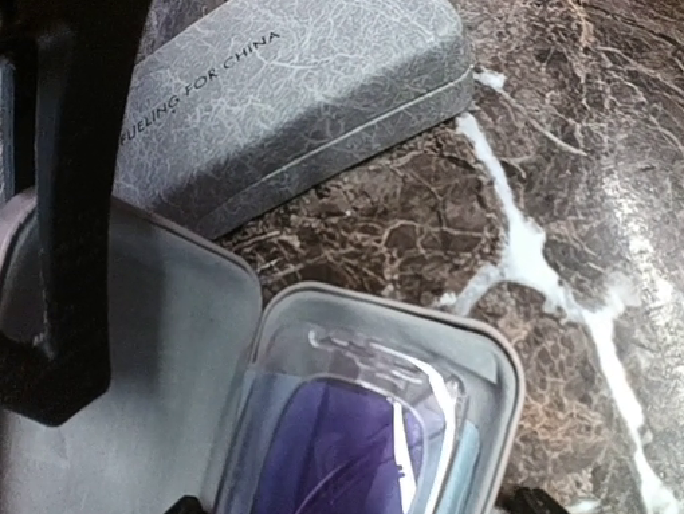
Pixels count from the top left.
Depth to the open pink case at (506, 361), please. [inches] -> 4.1 inches
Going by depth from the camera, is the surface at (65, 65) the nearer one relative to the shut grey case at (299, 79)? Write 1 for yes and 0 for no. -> 1
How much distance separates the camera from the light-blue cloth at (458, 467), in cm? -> 9.6 centimeters
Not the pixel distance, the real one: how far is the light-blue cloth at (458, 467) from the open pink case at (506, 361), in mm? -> 28 millimeters
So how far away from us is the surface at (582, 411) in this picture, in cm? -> 9.6 centimeters
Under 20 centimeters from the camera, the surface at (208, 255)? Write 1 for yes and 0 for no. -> 1
